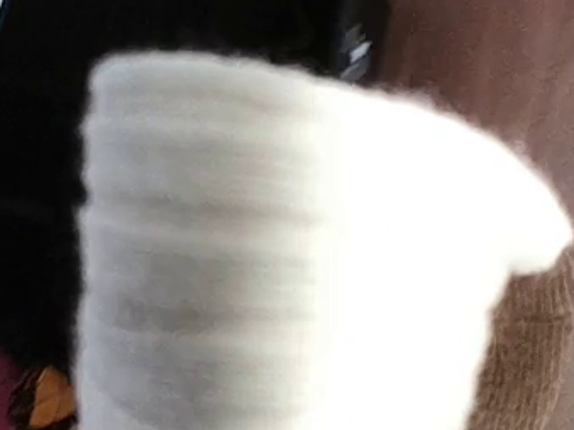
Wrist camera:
In camera coordinates, the spot at (38, 170) has a depth of three hundred thirty-six millimetres.
The range from the camera to the spot at (49, 112) is three hundred thirty-seven millimetres.
Of the two, the spot at (544, 124) and the spot at (56, 22), the one nearest the camera is the spot at (544, 124).
The real-world distance between the spot at (56, 22) and the spot at (49, 112) is approximately sixty-two millimetres.
The camera is separated from the spot at (7, 266) by three hundred forty-three millimetres.
The camera sees the spot at (27, 256) at a depth of three hundred thirty-five millimetres.
Relative to the camera, the spot at (121, 22) sits at a depth of three hundred twenty-five millimetres.
